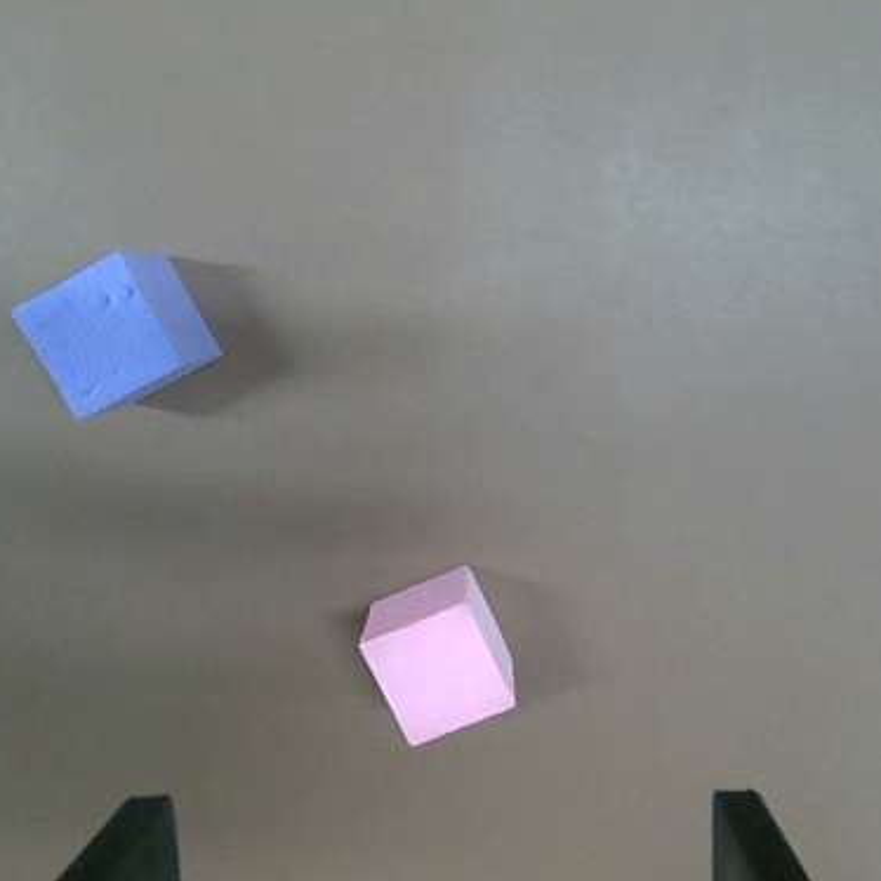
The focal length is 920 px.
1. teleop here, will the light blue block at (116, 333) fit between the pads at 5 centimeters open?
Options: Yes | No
No
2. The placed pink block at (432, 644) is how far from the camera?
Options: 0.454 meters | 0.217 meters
0.454 meters
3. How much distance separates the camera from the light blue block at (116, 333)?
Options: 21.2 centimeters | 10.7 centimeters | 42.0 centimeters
42.0 centimeters
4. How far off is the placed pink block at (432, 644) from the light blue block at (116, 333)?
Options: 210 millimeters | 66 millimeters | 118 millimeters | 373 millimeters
210 millimeters
